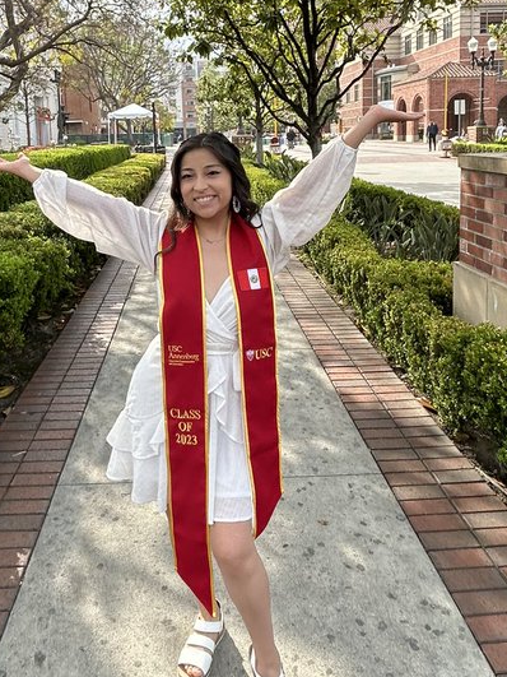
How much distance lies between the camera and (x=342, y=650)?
2418mm

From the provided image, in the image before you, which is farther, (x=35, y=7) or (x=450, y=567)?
(x=35, y=7)

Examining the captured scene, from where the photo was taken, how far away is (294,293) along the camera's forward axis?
6.71 m

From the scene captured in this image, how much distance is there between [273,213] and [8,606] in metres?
1.82

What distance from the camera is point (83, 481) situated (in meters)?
3.41

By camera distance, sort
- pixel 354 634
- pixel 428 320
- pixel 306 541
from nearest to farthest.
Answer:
pixel 354 634 → pixel 306 541 → pixel 428 320

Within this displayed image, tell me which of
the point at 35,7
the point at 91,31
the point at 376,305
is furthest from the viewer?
the point at 91,31

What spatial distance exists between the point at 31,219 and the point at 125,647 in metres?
5.06

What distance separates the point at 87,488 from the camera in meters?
3.34

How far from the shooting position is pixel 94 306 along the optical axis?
6569 millimetres

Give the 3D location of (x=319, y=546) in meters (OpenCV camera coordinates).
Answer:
(0.27, 0.85, 2.93)

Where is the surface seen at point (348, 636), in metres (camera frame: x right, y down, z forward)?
(0.32, 1.01, 2.47)

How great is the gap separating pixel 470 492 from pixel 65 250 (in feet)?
14.2

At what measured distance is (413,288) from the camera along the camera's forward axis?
15.1 ft

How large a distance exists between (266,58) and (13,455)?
9.19 meters

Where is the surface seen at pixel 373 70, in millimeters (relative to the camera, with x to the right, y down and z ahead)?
(11231, -25208, 54422)

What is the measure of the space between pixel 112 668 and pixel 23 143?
115 feet

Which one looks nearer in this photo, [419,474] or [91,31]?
[419,474]

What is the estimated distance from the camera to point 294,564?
2838 millimetres

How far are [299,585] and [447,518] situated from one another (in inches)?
32.1

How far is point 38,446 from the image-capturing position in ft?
12.2

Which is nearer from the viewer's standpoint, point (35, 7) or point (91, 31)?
point (35, 7)

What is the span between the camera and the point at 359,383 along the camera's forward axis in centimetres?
455
